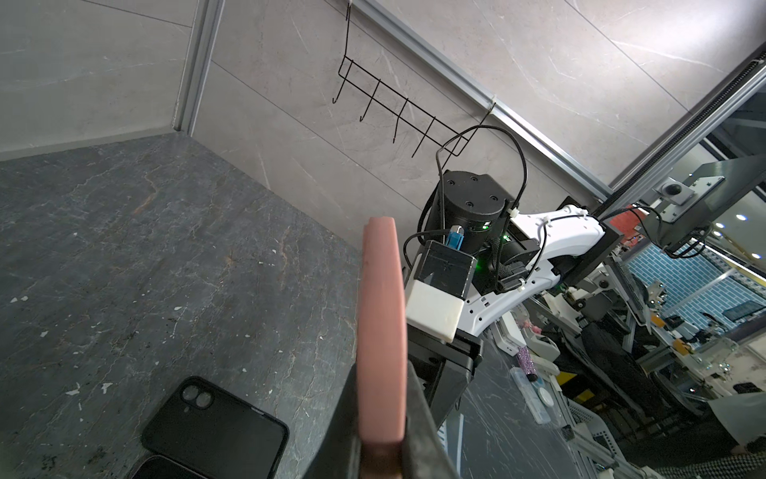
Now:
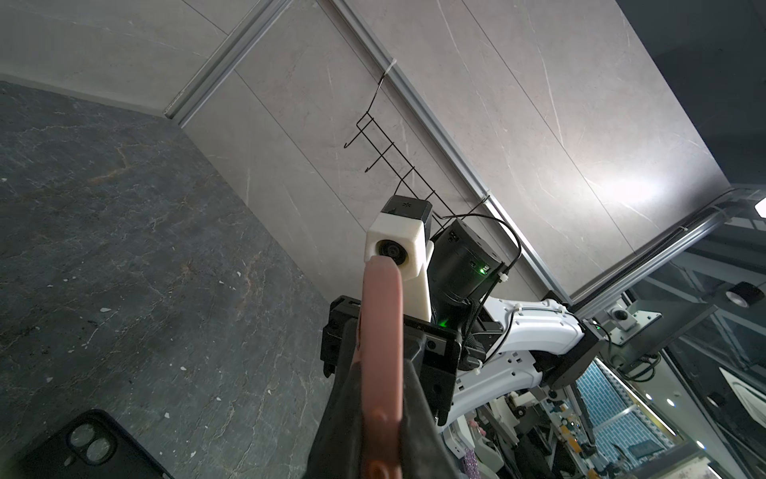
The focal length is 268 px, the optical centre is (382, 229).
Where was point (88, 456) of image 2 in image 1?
[198, 404]
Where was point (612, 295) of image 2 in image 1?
[661, 169]
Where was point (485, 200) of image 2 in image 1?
[492, 109]
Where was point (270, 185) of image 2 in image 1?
[281, 161]
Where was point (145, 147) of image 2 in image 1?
[165, 167]
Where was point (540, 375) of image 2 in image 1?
[558, 277]
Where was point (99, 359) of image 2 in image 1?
[185, 343]
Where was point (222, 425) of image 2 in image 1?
[287, 369]
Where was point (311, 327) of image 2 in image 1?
[349, 279]
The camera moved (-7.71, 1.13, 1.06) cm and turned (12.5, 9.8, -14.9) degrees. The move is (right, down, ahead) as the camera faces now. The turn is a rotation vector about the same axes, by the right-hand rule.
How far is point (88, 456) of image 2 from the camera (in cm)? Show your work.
Match in image 1: (198, 404)
Lens distortion: small, but non-square pixels can throw off triangulation
Estimated depth ≈ 22.7 cm
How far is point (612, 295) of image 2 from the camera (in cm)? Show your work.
Match in image 1: (661, 169)
Lens distortion: small
With the camera's turn undone = (661, 169) rotated by (-12.5, -9.8, 14.9) degrees = (578, 290)
Shift in x = 578 - 612 = -34 px
Pixels from centre = 578 - 382 = 196 px
Depth = (focal length * move right - pixels from centre * move ahead) / shift = (268 * (-7.71) - 196 * 1.06) / (-34) = (-2066.28 - 207.76) / (-34) = -2274.04 / (-34) = 66.9 cm
